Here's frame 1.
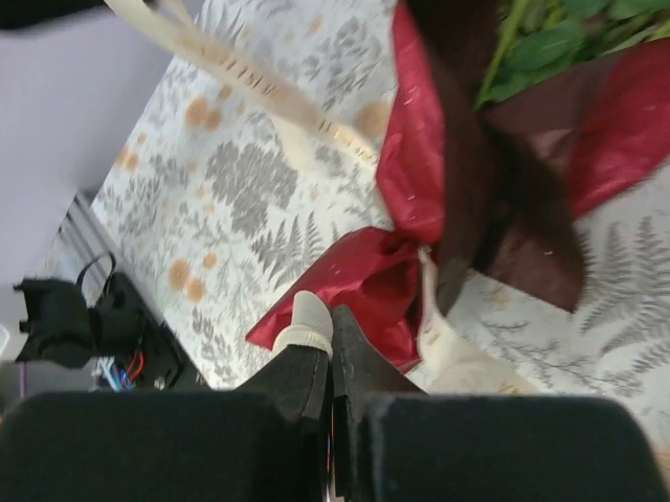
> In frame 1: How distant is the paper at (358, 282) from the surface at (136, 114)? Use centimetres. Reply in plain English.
Estimated: 56.6 centimetres.
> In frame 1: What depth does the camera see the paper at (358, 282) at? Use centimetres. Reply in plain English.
Roughly 31.4 centimetres.
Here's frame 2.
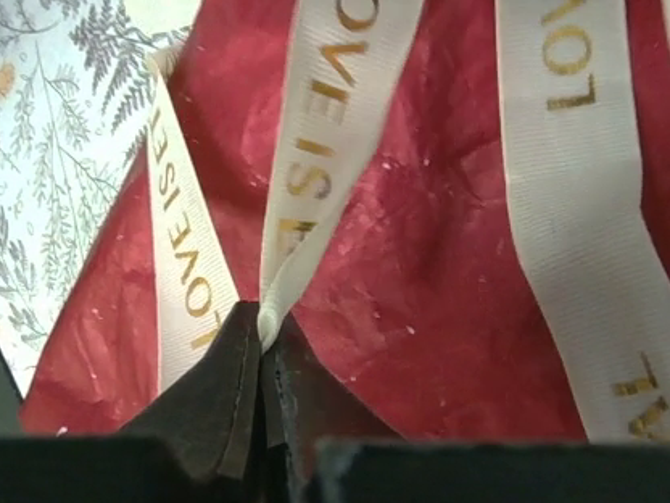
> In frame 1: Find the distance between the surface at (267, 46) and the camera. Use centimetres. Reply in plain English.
55.6 centimetres from the camera.
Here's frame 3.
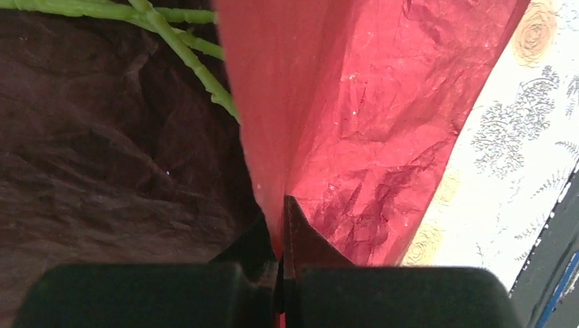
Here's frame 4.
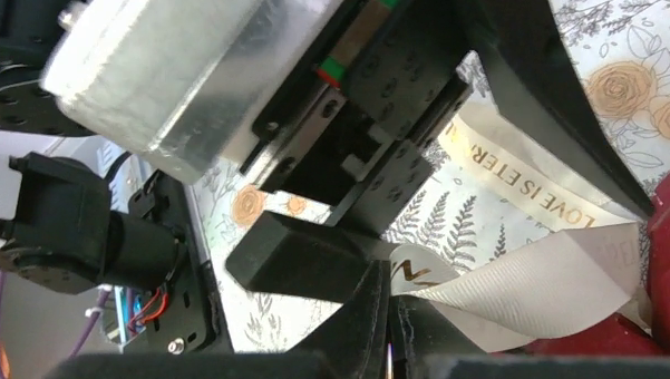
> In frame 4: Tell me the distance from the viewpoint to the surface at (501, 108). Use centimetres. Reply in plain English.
Roughly 18.2 centimetres from the viewpoint.
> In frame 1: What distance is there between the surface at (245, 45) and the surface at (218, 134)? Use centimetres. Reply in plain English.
It comes to 12.0 centimetres.
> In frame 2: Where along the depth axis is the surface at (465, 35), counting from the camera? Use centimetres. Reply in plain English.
Somewhere near 16.0 centimetres.
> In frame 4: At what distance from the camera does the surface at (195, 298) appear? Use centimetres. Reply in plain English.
That's 42.0 centimetres.
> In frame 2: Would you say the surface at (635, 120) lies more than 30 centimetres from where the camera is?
nope
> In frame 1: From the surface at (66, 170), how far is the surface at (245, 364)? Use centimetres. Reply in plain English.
~47.4 centimetres
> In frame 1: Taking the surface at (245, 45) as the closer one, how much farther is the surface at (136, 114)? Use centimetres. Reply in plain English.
Just about 13.0 centimetres.
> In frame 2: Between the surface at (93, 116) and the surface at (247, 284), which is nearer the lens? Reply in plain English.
The surface at (247, 284) is nearer the lens.
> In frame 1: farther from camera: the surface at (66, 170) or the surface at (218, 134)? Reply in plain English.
It's the surface at (66, 170).
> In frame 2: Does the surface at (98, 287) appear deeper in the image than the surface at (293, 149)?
yep
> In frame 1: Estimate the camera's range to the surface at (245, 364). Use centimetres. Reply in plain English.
It's about 47.8 centimetres away.
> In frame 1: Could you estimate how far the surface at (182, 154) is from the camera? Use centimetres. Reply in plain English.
60.6 centimetres.
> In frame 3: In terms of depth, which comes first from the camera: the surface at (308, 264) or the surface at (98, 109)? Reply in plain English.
It looks like the surface at (308, 264) is nearer.
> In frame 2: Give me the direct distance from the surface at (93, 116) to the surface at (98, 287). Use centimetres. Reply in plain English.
11.0 centimetres
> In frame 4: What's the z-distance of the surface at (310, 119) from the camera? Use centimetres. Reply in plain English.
That's 13.6 centimetres.
